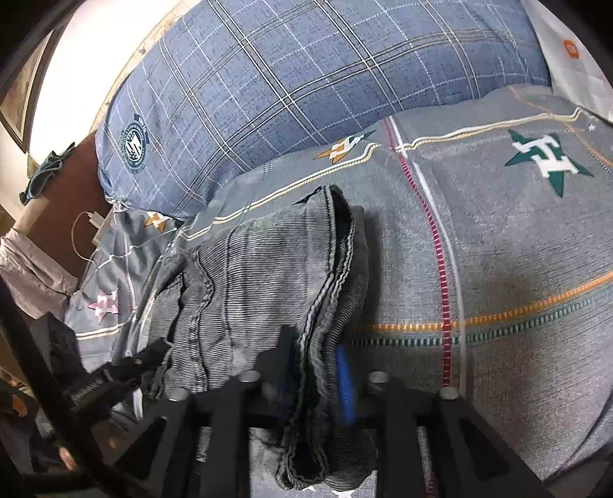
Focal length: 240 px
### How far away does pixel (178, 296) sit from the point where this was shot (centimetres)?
18.6

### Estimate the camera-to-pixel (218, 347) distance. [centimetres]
14.8

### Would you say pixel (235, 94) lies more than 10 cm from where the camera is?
Yes.

